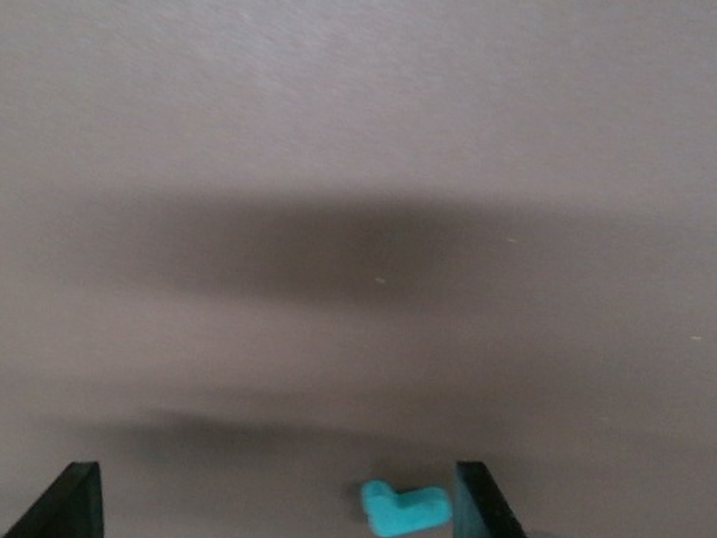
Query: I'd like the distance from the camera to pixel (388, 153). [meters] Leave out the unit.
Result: 0.17
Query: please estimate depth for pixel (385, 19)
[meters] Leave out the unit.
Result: 0.17
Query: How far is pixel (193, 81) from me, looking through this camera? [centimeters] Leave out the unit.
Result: 17
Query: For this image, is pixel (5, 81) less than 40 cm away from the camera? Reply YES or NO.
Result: YES
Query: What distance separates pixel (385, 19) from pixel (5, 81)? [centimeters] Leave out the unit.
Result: 11
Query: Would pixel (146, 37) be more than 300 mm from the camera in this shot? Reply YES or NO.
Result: NO
